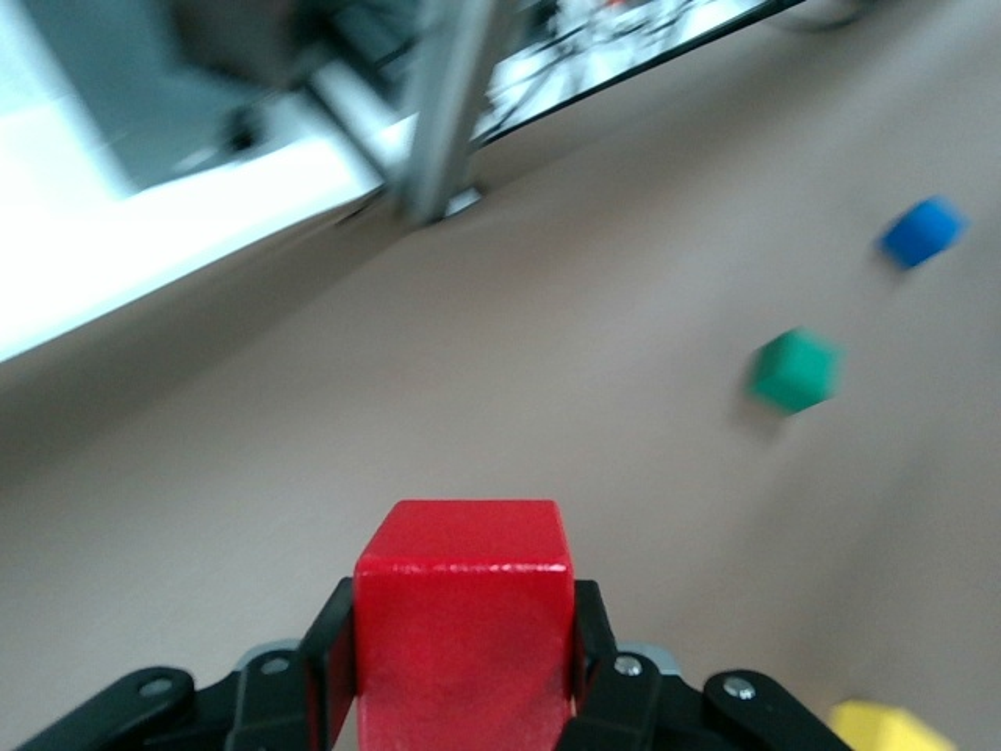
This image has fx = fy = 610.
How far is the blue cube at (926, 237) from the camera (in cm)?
67.1
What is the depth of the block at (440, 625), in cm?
13.4
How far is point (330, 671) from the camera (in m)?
0.124
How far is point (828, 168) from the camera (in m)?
0.705
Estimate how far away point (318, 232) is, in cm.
47.2
